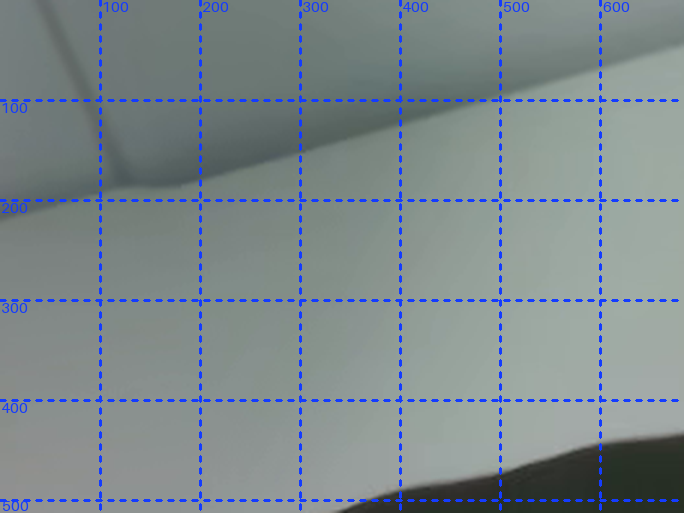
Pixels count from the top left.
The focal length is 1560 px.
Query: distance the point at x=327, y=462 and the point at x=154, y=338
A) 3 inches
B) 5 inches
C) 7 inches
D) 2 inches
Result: C) 7 inches
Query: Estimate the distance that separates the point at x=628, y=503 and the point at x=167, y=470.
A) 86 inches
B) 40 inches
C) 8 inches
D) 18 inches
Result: C) 8 inches
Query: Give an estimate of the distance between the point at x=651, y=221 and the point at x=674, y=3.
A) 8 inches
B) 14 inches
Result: A) 8 inches
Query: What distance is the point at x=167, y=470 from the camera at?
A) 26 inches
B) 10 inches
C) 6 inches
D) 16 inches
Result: A) 26 inches
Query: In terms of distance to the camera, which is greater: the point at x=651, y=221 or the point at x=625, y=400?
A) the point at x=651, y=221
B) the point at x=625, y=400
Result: A) the point at x=651, y=221
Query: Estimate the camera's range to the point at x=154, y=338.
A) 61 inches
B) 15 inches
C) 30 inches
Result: C) 30 inches
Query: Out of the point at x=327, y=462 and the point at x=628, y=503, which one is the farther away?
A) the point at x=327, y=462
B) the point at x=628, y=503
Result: A) the point at x=327, y=462
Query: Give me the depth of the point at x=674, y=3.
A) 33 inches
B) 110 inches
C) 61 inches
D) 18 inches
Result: A) 33 inches
